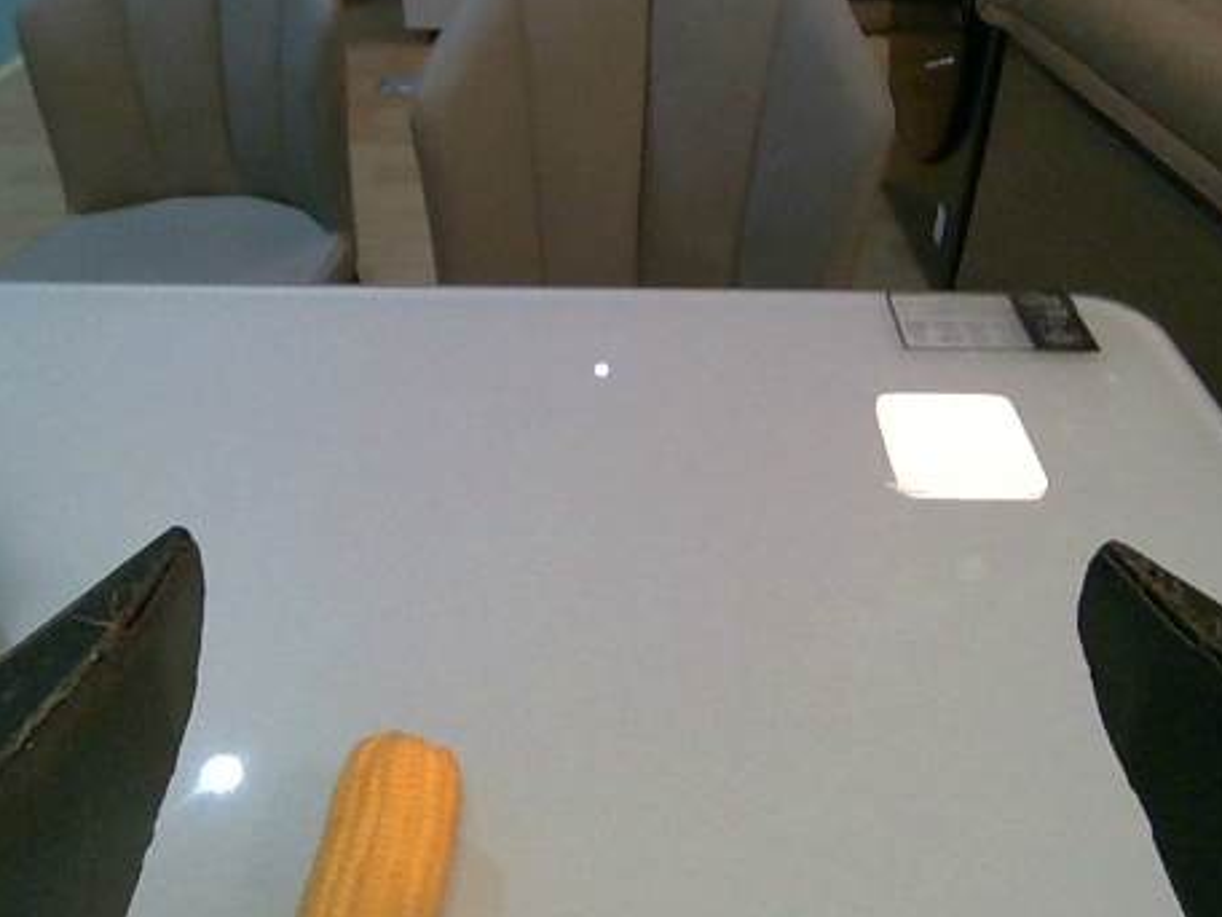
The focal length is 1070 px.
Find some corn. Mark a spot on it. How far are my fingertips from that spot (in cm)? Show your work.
Where the fingertips would meet: pixel (636, 574), depth ~ 10.0 cm
Corn: pixel (381, 864), depth ~ 38.1 cm
Ahead = object depth - fingertip depth = 38.1 - 10.0 = 28.1 cm
Right of the fingertips ~ -6.9 cm
Down from the fingertips ~ 16.8 cm
Distance = sqrt(ahead**2 + right**2 + down**2) = sqrt(28.1**2 + (-6.9)**2 + 16.8**2) = 33.5 cm
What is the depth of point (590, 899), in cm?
41.8
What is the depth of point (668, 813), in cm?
45.3
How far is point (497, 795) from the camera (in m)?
0.457
